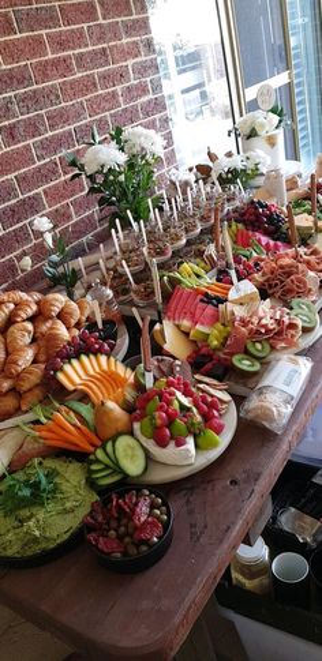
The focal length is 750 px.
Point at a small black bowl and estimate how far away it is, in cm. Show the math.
Pixel: (141, 558)
Endpoints: (120, 573), (158, 491)
Span in the image = sqrt((158 - 120)^2 + (573 - 491)^2) = 90 px
Real span ≈ 14.4 cm
Depth = focal length * real span / span in the image = 750 * 14.4 / 90 = 120.0 cm
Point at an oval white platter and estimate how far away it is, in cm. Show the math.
Pixel: (199, 457)
Endpoints: (139, 483), (236, 425)
Span in the image = sqrt((236 - 139)^2 + (483 - 425)^2) = 113 px
Real span ≈ 20.2 cm
Depth = focal length * real span / span in the image = 750 * 20.2 / 113 = 134.1 cm
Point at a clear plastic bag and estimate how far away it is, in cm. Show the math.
Pixel: (277, 393)
Endpoints: (257, 423), (303, 357)
Span in the image = sqrt((303 - 257)^2 + (423 - 357)^2) = 80 px
Real span ≈ 15.3 cm
Depth = focal length * real span / span in the image = 750 * 15.3 / 80 = 143.4 cm
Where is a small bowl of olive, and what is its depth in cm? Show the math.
Pixel: (130, 529)
Endpoints: (96, 555), (165, 499)
Span in the image = sqrt((165 - 96)^2 + (555 - 499)^2) = 89 px
Real span ≈ 14.5 cm
Depth = focal length * real span / span in the image = 750 * 14.5 / 89 = 122.2 cm
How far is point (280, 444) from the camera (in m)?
1.40
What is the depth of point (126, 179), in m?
2.18
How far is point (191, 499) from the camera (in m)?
1.32
